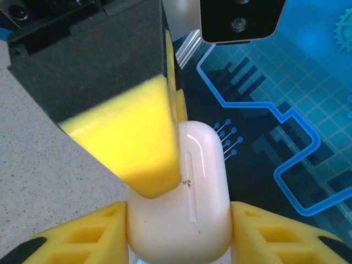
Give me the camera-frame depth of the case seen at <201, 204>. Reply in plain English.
Along the camera's viewing axis, the case seen at <201, 204> is 8.2 cm out.

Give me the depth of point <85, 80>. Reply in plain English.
Along the camera's viewing axis, point <85, 80> is 5.0 cm out.

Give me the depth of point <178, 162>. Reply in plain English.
Along the camera's viewing axis, point <178, 162> is 7.5 cm out.

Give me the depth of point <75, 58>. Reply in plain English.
Along the camera's viewing axis, point <75, 58> is 5.1 cm out.

